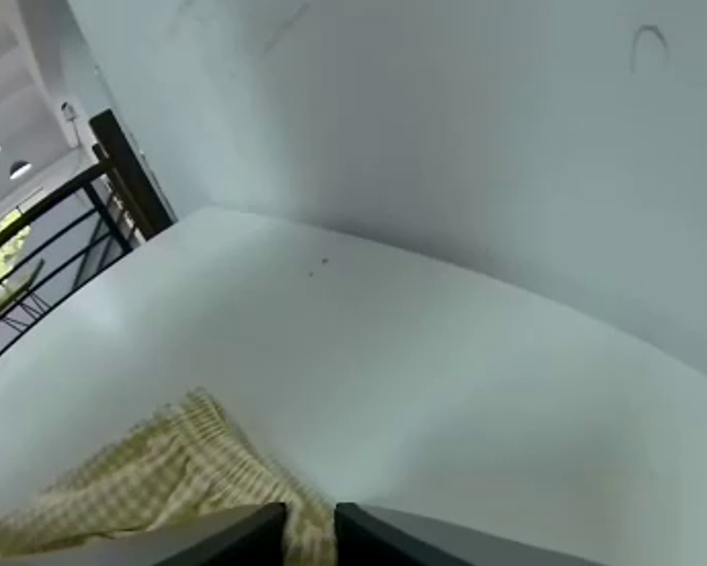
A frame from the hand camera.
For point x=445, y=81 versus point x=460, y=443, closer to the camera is point x=460, y=443.
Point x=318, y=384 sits 15.4 centimetres from the camera.
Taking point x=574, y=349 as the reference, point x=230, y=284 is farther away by 13.0 centimetres.
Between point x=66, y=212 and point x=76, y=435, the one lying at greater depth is point x=66, y=212.
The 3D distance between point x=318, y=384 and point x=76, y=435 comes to 19.5 centimetres.
